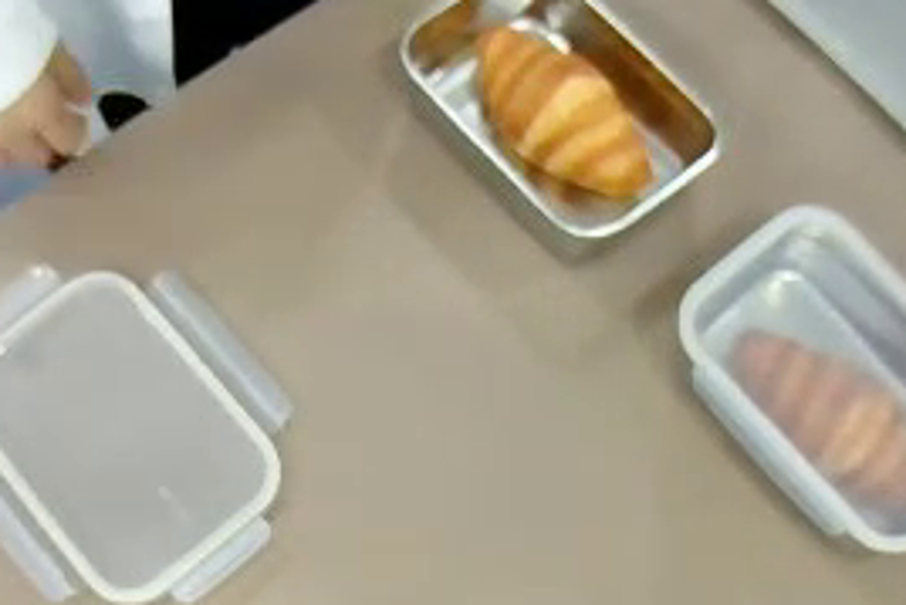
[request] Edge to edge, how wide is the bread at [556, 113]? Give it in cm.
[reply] It measures about 6.9 centimeters.
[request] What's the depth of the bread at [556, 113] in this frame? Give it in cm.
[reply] Roughly 71.3 centimeters from the viewpoint.
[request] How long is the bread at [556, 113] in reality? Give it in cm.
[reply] It's about 12.0 centimeters long.
